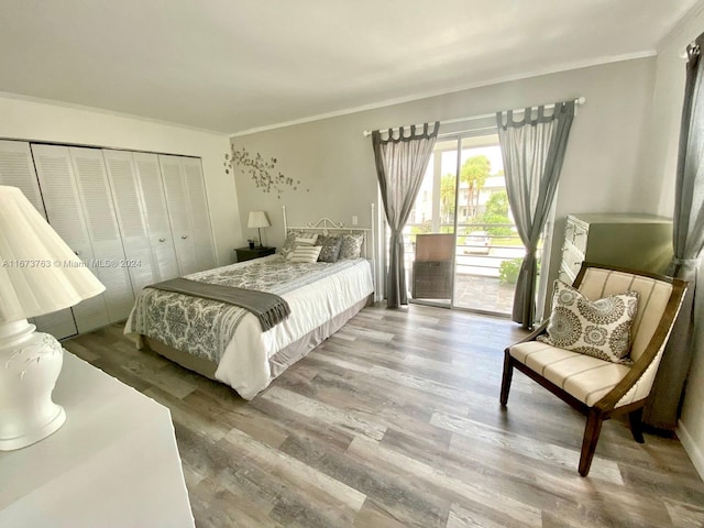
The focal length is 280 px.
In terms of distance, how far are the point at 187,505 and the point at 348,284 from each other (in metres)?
2.30

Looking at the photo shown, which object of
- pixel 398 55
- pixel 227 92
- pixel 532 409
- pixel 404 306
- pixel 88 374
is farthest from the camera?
pixel 404 306

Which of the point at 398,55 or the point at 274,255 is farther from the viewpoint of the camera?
the point at 274,255

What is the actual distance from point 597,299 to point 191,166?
15.9ft

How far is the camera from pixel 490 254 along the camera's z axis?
4.09 metres

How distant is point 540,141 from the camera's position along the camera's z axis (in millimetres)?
2615

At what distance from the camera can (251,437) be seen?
5.68 ft

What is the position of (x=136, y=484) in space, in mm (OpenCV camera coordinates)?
(-630, 646, 826)

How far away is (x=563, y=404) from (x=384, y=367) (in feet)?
4.10

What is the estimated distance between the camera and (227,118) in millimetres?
3621

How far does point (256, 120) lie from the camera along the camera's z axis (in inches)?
149

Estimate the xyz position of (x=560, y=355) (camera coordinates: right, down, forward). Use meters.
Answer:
(1.23, 0.54, 1.66)

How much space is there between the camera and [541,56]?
2326mm

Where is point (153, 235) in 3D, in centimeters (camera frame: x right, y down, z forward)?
(-265, -37, 376)

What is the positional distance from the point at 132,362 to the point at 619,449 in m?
3.64

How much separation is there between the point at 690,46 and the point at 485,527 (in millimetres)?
2718

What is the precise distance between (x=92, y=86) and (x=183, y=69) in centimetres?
98

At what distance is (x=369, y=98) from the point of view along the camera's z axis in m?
3.15

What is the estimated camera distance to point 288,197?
418 centimetres

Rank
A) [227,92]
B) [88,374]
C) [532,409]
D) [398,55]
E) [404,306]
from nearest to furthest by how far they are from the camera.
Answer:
[88,374]
[532,409]
[398,55]
[227,92]
[404,306]

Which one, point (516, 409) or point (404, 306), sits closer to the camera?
point (516, 409)

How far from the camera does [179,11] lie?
1.63m

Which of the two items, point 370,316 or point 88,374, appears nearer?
point 88,374
